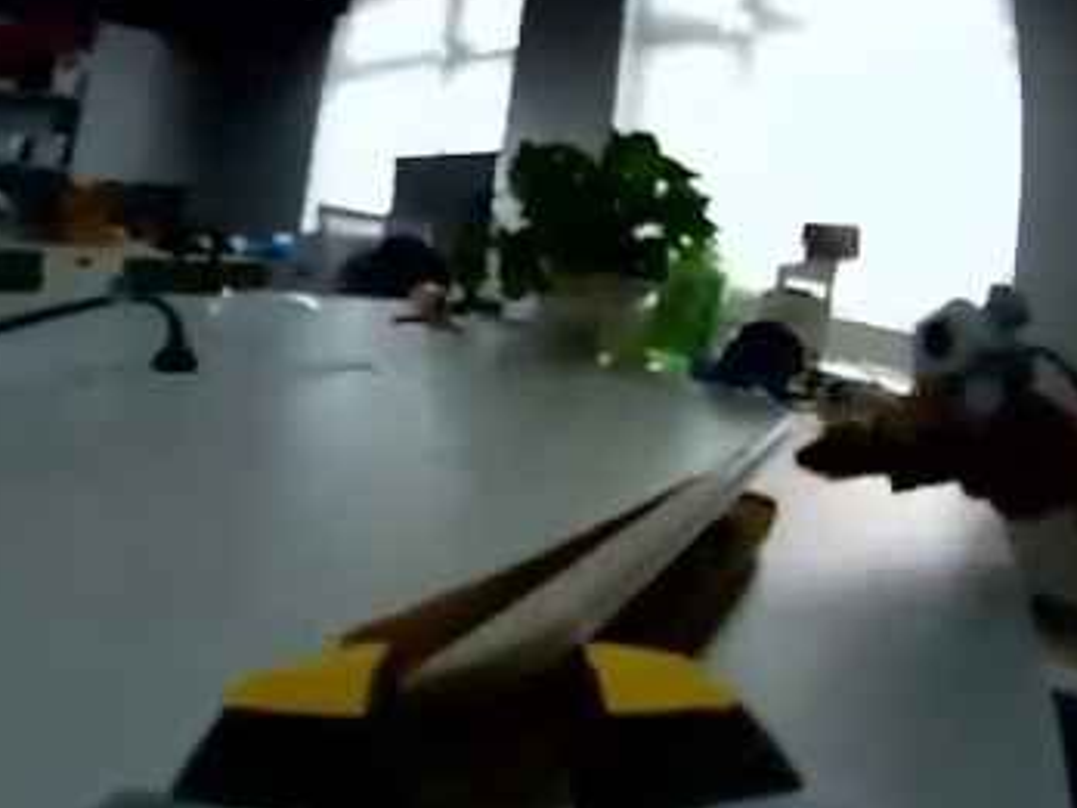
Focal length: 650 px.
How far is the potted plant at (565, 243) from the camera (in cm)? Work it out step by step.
Real size: about 33.4 cm
Edge pixels: (510, 297), (661, 150)
Size in pixels = sqrt((661 - 510)^2 + (297 - 150)^2) = 211 px
Distance = focal length * real size / size in pixels = 650 * 33.4 / 211 = 102.9 cm
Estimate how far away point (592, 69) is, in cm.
278.5
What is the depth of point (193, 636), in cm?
16.8
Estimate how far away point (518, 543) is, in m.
0.275
